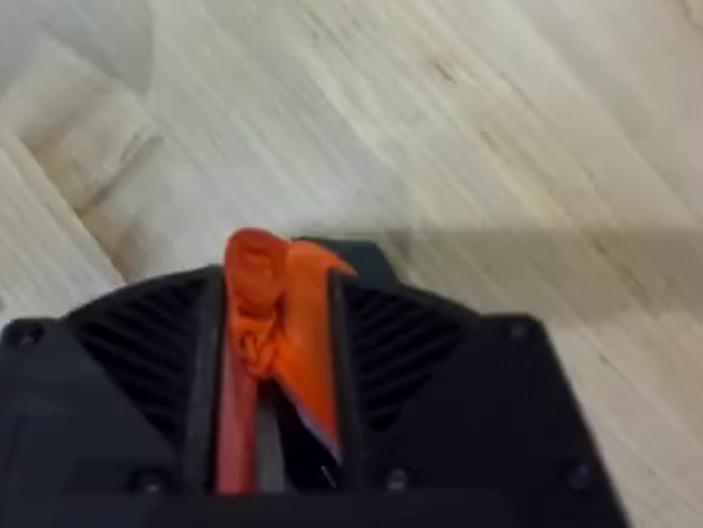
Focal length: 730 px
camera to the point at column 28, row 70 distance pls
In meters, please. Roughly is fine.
0.28 m from the camera.
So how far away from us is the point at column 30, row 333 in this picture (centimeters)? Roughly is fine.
Close to 14 cm.
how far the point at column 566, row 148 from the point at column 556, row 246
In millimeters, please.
36 mm
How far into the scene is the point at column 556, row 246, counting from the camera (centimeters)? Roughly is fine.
It's roughly 28 cm from the lens.
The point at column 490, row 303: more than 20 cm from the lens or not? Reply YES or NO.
YES
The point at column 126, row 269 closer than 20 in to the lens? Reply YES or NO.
YES
